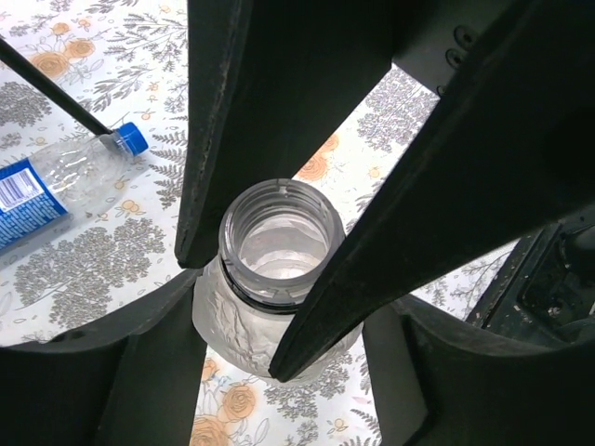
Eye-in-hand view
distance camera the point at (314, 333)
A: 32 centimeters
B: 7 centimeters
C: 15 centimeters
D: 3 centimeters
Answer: B
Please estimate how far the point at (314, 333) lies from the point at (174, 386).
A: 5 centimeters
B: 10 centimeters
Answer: A
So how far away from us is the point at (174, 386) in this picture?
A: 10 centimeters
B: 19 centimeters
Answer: A
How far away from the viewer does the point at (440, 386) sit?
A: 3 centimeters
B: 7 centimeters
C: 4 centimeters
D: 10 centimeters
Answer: B
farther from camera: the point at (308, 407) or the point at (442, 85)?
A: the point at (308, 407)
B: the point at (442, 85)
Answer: A
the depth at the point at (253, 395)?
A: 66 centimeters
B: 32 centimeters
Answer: B
